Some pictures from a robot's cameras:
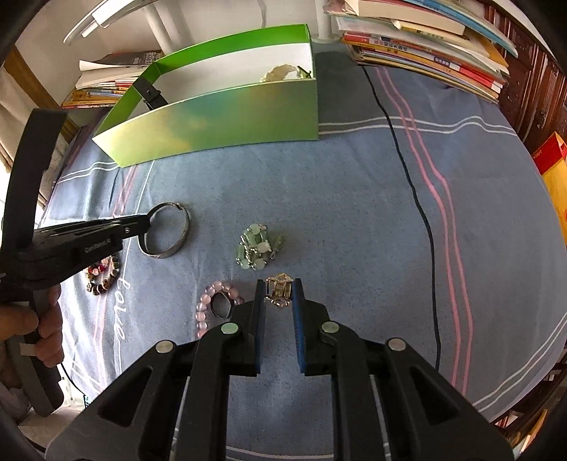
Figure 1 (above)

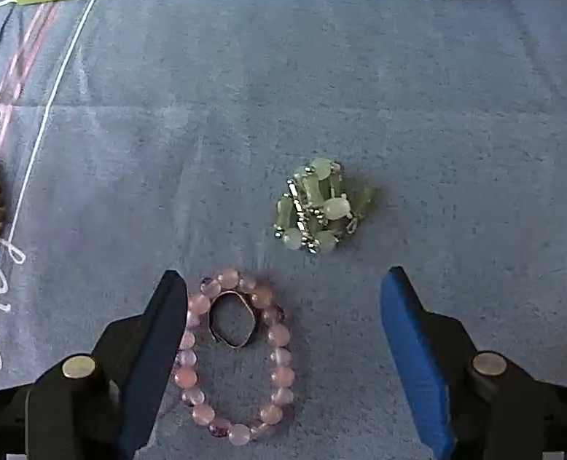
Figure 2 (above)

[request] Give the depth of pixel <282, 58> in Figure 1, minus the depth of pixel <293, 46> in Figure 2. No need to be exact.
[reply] 76 millimetres
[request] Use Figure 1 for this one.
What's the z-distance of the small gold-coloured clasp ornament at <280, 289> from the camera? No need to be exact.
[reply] 129 millimetres
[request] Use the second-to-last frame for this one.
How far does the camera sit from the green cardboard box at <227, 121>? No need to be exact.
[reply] 184 millimetres
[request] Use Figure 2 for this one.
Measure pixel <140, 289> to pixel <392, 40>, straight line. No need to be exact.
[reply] 154 millimetres
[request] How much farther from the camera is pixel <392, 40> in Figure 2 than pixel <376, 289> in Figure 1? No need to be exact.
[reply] 40 millimetres
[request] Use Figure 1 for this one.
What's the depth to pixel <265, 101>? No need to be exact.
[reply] 162 millimetres
